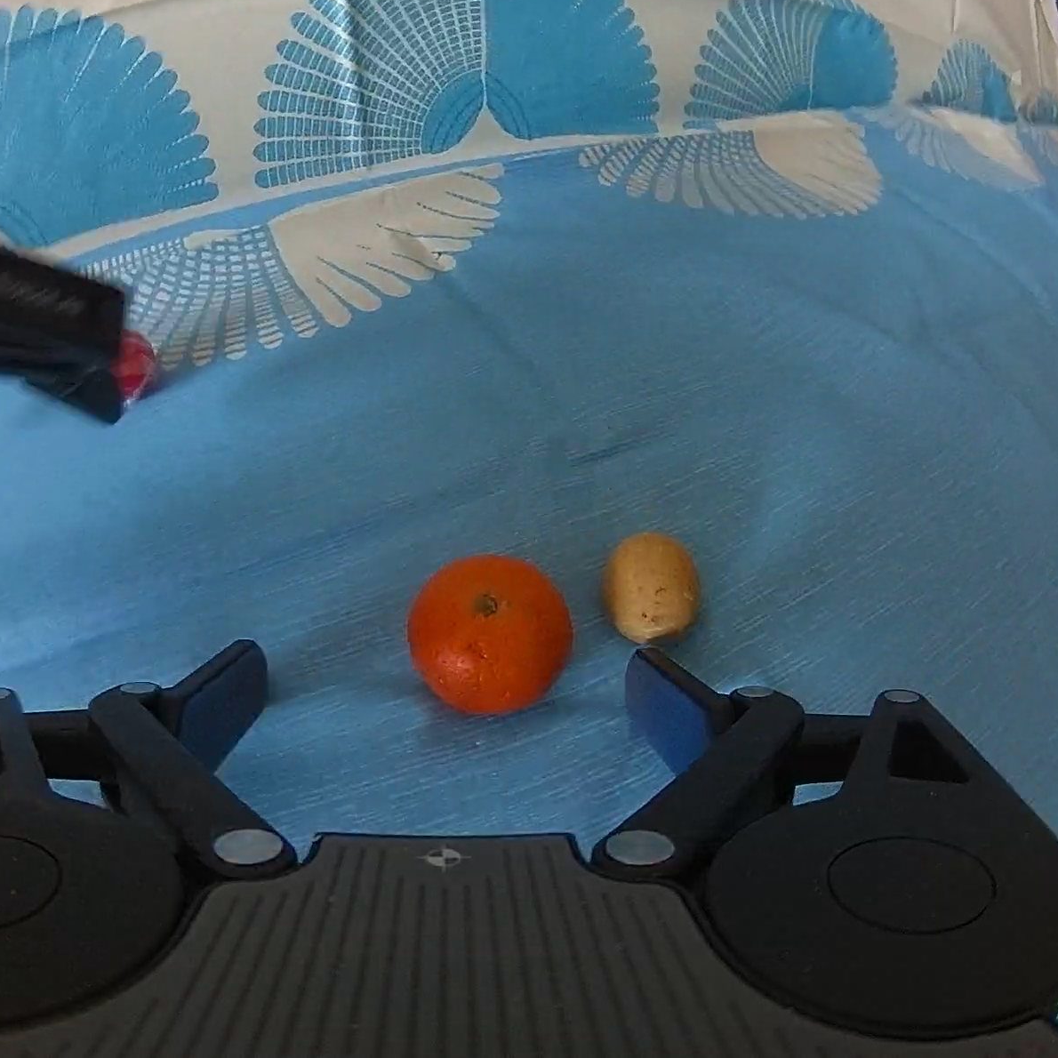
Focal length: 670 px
3D distance between the small tan fruit at (x=653, y=588) and the blue cloth at (x=808, y=436) (centimeters):
9.1
depth of the red fruit at (x=137, y=367) (centimeters):
23.1
the small tan fruit at (x=653, y=588) grip opening (centimeters):
2.4
closer to viewer the small tan fruit at (x=653, y=588) vs the blue cloth at (x=808, y=436):
small tan fruit
camera-to-orange mandarin at (x=490, y=634) distance (centimeters):
13.8
real distance the red fruit at (x=137, y=367) to the orange mandarin at (x=490, y=634) (centimeters):
17.5
